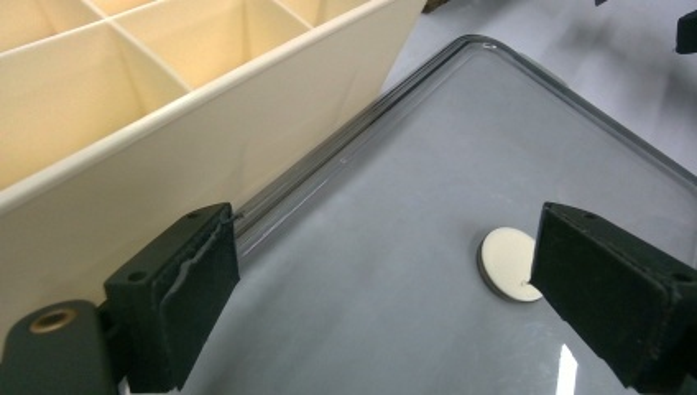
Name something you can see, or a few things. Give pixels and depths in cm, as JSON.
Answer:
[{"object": "knob", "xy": [510, 264], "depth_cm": 16.3}, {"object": "box wall", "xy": [247, 140], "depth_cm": 10.9}, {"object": "lid", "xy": [395, 231], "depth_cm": 16.2}]

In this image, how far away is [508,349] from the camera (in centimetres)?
14.7

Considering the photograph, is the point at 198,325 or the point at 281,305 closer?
the point at 198,325

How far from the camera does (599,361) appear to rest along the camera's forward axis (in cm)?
15.5

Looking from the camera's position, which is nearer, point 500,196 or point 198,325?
point 198,325

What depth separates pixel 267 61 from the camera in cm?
8.7

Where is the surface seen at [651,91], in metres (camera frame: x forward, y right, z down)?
(0.277, 0.237, -0.083)

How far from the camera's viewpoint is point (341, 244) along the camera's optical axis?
5.99 inches

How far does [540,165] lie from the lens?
0.205m

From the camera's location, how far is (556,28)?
0.948 feet

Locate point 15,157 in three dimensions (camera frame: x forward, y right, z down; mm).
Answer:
(122, -115, -14)

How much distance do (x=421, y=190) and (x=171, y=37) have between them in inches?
4.99

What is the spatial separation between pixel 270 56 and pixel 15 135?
0.318 ft

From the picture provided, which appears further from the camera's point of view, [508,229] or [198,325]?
[508,229]

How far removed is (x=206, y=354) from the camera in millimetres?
121

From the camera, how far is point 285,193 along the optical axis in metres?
0.157

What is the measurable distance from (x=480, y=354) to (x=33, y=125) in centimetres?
18.4

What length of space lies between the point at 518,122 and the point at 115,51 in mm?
209
